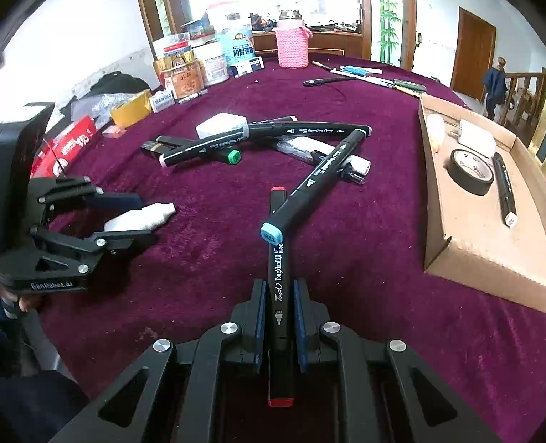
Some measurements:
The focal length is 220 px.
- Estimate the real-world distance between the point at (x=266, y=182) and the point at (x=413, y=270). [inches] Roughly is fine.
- About 5 in apart.
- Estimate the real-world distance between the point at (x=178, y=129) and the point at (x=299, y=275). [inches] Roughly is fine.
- About 11 in apart.
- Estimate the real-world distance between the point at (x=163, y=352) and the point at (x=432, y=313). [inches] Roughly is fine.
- About 6 in apart.
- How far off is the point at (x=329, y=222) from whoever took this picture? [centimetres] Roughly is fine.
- Roughly 15 cm from the viewpoint.
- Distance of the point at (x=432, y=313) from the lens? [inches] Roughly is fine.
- Approximately 4 in.
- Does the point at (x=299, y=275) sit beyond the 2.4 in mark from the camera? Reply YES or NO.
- YES
